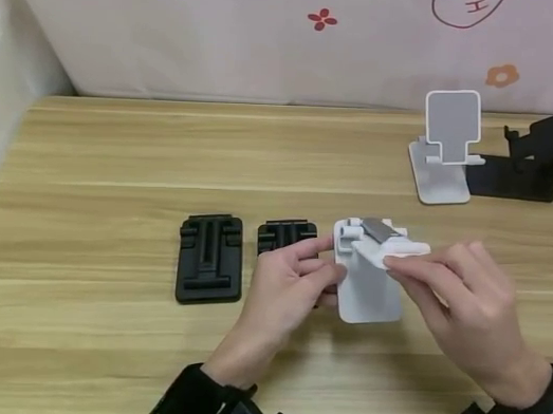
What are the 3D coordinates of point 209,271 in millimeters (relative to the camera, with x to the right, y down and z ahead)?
(-71, 78, 561)

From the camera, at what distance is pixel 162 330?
1.789 ft

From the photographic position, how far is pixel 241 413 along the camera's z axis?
0.400 meters

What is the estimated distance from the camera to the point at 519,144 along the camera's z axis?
584 mm

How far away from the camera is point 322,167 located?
664mm

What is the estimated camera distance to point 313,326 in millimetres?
540

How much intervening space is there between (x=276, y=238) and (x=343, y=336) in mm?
142

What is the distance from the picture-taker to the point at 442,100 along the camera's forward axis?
0.569m

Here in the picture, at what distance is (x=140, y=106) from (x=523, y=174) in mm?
536

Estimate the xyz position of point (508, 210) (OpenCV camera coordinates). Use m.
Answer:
(0.298, 0.005, 0.615)

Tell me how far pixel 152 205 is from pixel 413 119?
0.385 meters

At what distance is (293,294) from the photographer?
422 mm

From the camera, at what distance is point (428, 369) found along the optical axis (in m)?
0.514

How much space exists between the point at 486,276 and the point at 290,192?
33.2 centimetres

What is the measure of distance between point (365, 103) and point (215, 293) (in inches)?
14.98

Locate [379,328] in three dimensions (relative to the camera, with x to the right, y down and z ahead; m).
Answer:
(0.113, 0.148, 0.540)

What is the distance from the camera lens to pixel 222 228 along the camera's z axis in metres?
0.593

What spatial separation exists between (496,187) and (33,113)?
2.086 feet
